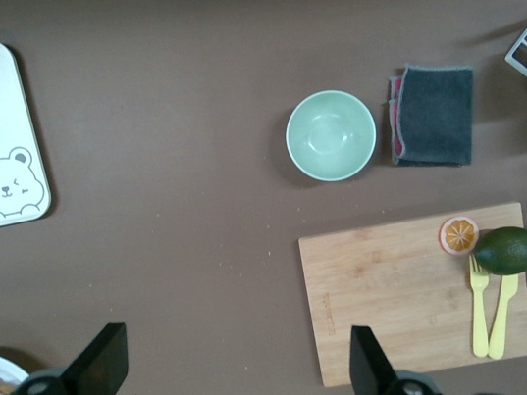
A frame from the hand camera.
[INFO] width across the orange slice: 2.2in
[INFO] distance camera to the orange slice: 21.8in
